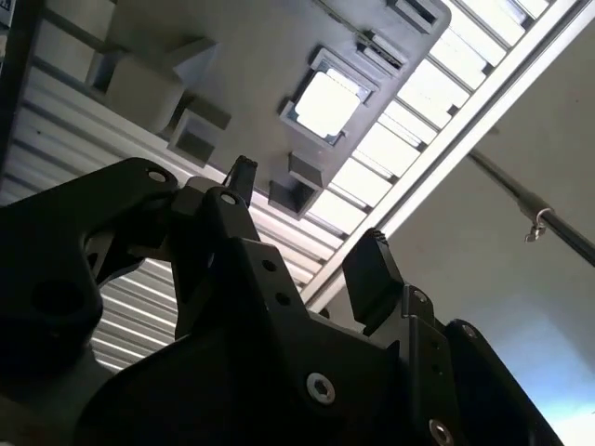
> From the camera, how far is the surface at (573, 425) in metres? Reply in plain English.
In camera coordinates, the surface at (573, 425) has a depth of 2.137m.
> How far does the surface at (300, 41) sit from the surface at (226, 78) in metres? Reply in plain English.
In the real scene, the surface at (226, 78) and the surface at (300, 41) are separated by 0.066m, point to point.
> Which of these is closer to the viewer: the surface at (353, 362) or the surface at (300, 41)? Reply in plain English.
Looking at the surface at (353, 362) and the surface at (300, 41), the camera sits closer to the surface at (353, 362).
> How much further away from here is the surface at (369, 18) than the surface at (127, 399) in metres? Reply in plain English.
The front-to-back separation from the surface at (127, 399) back to the surface at (369, 18) is 0.221m.
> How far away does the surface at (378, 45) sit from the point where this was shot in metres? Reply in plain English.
In this image, the depth of the surface at (378, 45) is roughly 0.266m.
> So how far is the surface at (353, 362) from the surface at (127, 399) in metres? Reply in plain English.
The distance separating the surface at (353, 362) and the surface at (127, 399) is roughly 0.045m.
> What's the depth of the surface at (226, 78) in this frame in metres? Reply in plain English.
Seen from the camera, the surface at (226, 78) lies at a depth of 0.298m.
